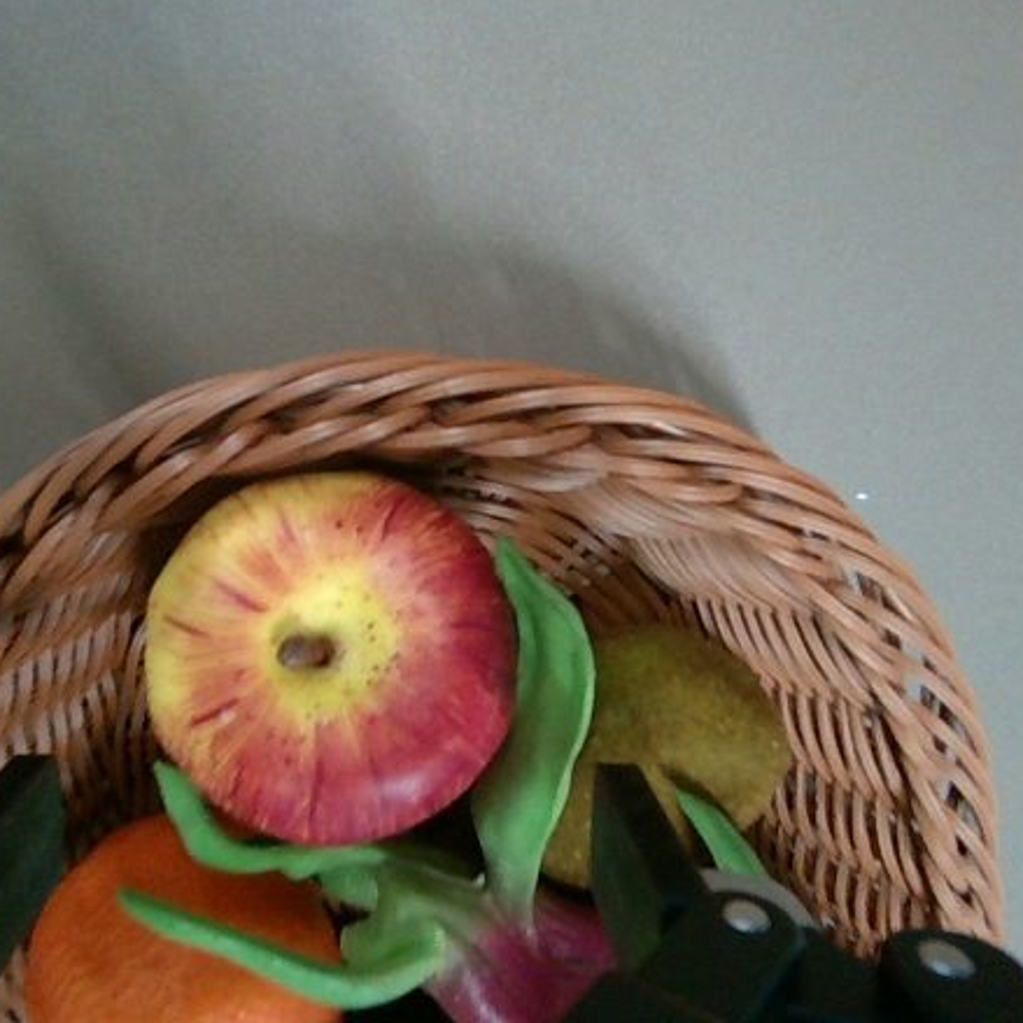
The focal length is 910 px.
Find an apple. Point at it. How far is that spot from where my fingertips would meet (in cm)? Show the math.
Where the fingertips would meet: at (328, 815), depth ≈ 16.4 cm
Apple: at (334, 628), depth ≈ 15.8 cm
Forward = object depth - fingertip depth = 15.8 - 16.4 = -0.6 cm
Right of the fingertips ≈ 0.1 cm
Down from the fingertips ≈ -3.5 cm
Straight-line distance = sqrt(forward^2 + right^2 + down^2) = sqrt((-0.6)^2 + 0.1^2 + (-3.5)^2) = 3.6 cm
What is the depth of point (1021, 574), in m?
0.235
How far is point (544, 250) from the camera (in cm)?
20.9
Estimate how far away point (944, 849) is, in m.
0.182
